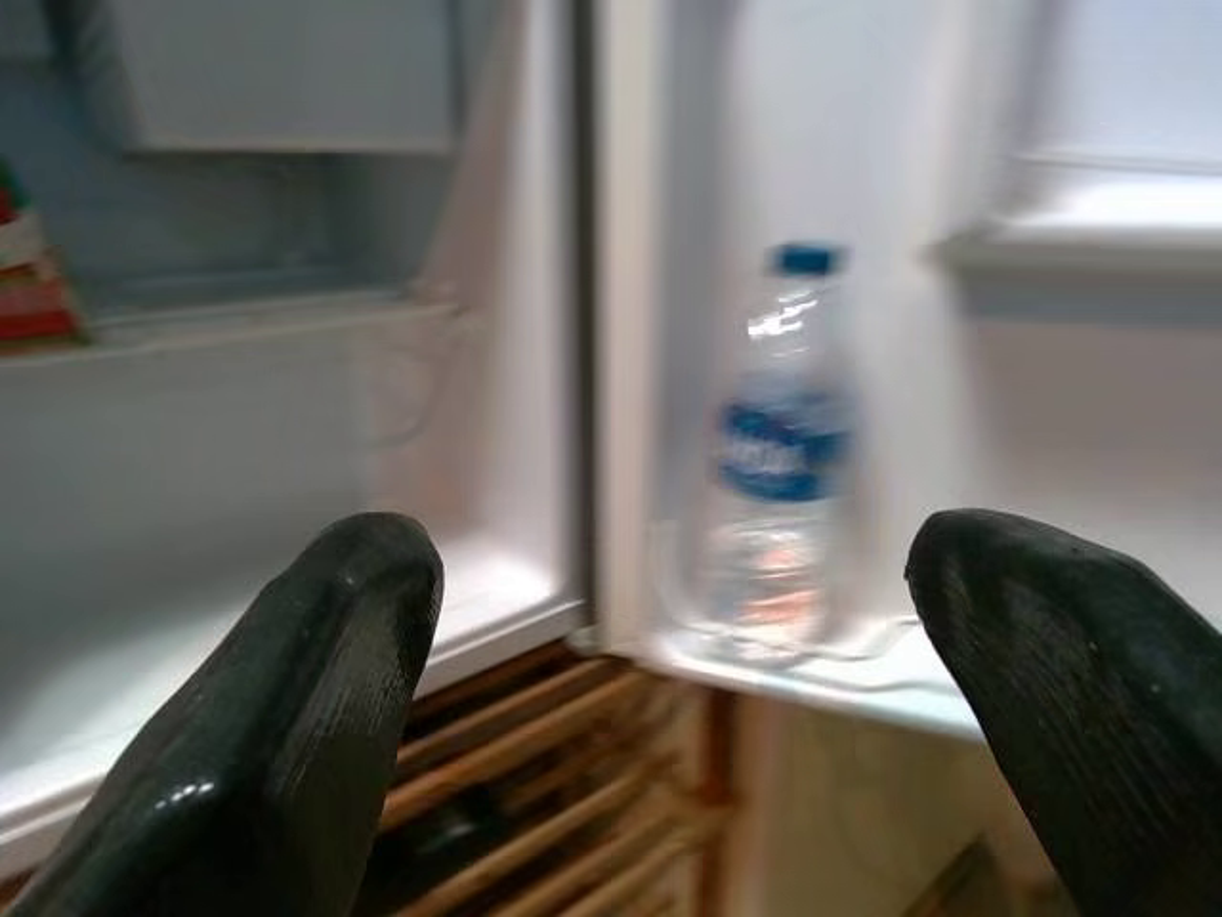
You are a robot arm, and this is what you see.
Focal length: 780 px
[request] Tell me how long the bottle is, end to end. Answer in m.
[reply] My estimate is 0.209 m.
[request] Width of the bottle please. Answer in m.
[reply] Around 0.062 m, I'd say.
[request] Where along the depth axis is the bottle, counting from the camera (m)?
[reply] It's 0.363 m away.
